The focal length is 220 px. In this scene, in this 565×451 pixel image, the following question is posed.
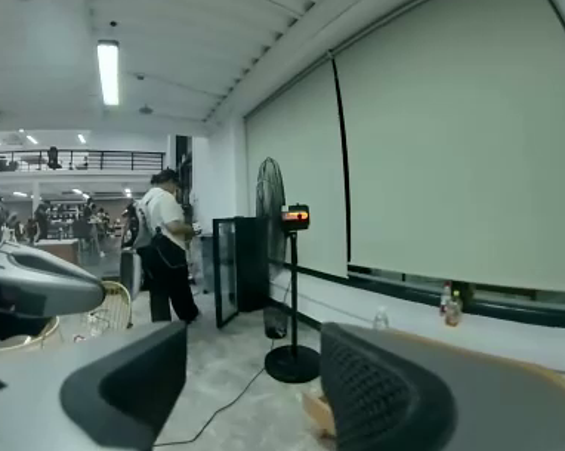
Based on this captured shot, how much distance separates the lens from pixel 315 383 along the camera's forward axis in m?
1.277

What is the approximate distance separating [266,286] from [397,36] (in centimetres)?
265.6

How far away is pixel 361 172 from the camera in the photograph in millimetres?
1754

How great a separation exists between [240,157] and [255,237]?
1410 mm

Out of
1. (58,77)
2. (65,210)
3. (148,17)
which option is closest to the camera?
(148,17)

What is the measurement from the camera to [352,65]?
167.4cm

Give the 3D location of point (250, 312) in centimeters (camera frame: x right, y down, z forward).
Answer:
(-33.4, 96.9, 238.0)

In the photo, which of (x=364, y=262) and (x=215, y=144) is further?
(x=215, y=144)

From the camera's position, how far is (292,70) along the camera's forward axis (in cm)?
212.2

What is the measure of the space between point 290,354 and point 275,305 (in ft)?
3.107

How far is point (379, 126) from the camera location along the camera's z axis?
1.584 m

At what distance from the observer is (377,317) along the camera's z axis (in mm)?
884

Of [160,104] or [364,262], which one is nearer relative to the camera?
[364,262]

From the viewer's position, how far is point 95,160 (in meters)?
3.307

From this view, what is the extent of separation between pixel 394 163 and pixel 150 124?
377.1 centimetres

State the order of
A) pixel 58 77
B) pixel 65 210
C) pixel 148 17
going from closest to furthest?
pixel 148 17
pixel 58 77
pixel 65 210

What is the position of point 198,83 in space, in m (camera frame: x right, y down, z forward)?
(-1.094, -1.954, 2.592)

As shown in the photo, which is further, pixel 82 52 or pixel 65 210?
pixel 65 210

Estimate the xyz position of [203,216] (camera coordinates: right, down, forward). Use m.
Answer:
(-1.544, -0.169, 4.201)

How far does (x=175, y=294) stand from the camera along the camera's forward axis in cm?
184.7

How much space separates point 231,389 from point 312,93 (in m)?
2.579

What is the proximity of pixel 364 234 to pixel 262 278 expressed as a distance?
124.4 cm

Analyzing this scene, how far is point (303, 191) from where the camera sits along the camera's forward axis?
2295 millimetres
